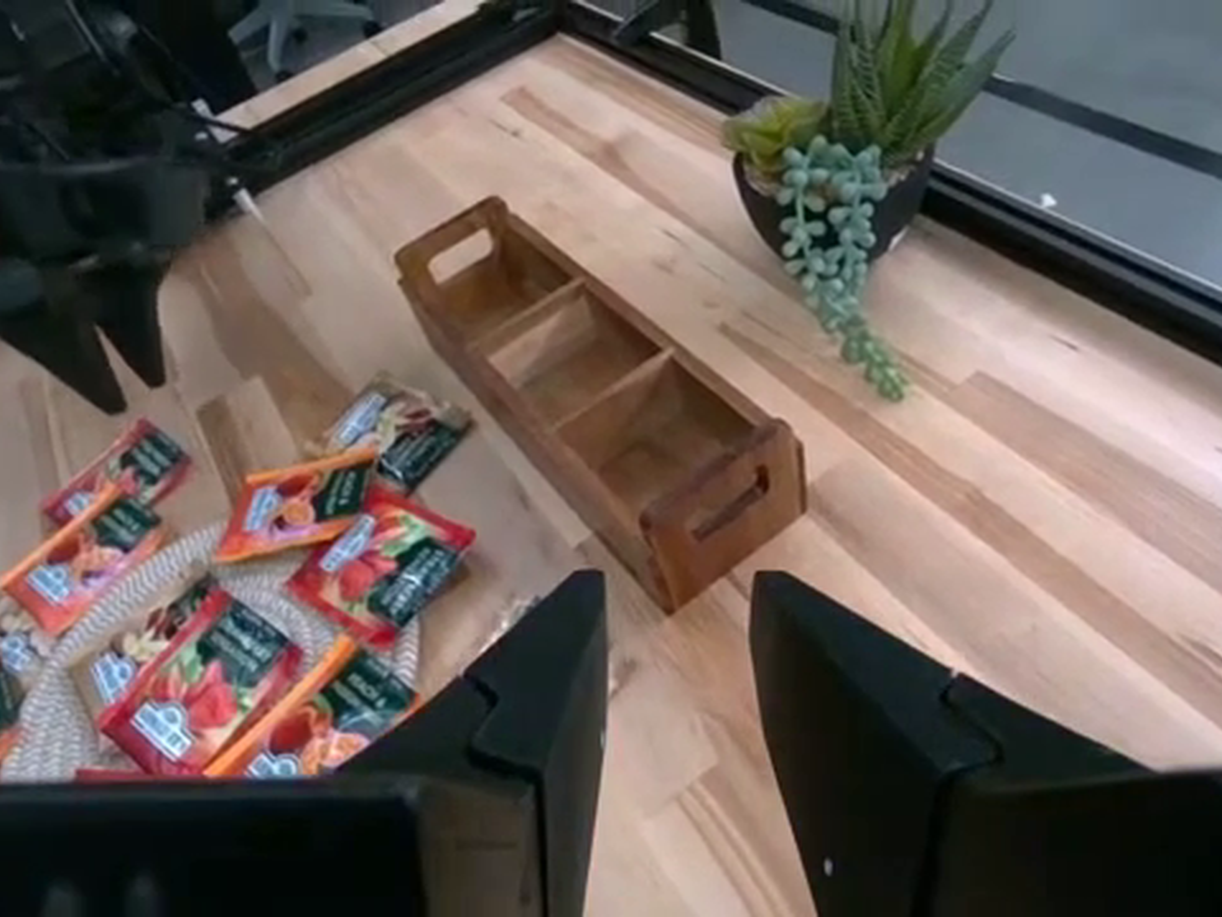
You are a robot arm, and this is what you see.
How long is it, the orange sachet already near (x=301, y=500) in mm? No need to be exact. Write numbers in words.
Seventy-seven millimetres
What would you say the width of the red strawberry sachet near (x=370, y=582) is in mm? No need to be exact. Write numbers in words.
Sixty-six millimetres
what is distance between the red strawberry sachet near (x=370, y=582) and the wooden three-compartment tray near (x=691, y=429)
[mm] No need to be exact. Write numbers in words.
One hundred sixty-three millimetres
